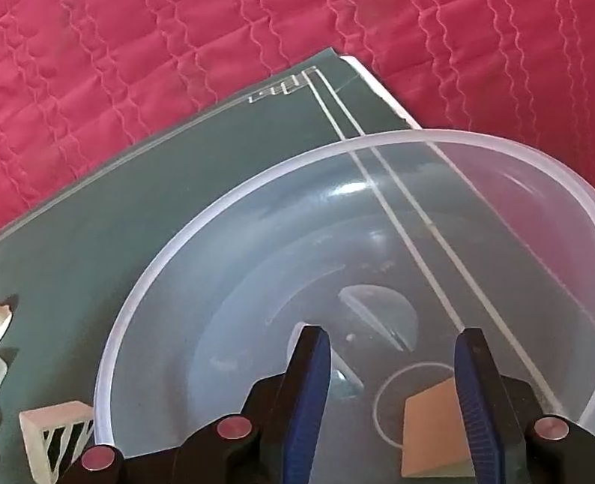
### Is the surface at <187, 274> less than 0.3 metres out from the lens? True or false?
True.

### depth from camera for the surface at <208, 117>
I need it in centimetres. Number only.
52.2

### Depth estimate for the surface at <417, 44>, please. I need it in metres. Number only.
0.528

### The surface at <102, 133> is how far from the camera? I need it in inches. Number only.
22.2

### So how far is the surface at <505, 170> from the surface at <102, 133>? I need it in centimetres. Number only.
52.5

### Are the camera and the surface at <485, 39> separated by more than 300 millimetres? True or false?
True.

